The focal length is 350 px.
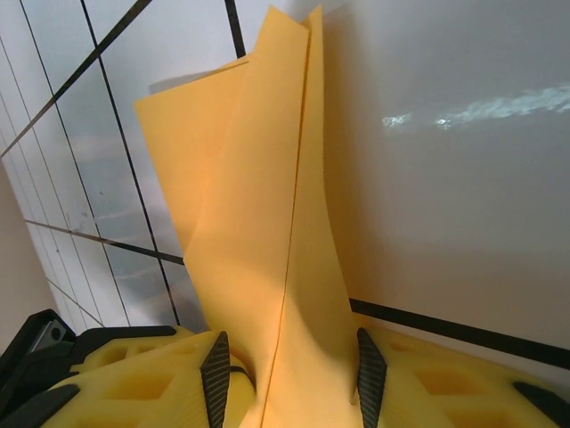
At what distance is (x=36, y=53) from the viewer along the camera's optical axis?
232 millimetres

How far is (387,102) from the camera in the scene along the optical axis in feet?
0.226

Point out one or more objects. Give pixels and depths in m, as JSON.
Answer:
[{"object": "sheet", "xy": [257, 177], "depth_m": 0.099}]

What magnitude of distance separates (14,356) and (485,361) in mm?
177

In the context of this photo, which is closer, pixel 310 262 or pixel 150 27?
pixel 310 262

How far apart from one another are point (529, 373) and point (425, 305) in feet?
0.070

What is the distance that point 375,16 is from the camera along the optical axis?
65 millimetres

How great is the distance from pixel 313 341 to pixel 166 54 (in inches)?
4.14

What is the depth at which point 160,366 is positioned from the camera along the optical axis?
7.1 centimetres

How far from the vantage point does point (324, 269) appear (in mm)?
91

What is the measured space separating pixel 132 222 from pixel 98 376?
0.459ft

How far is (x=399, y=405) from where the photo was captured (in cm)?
6.3

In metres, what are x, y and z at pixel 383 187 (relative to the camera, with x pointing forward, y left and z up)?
(0.075, -0.021, 0.006)

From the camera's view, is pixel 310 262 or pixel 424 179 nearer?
pixel 424 179

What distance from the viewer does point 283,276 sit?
10.5cm

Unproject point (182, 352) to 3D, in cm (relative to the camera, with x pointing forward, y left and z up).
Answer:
(7.7, 2.3, -3.0)

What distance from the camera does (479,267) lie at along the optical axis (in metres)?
0.066
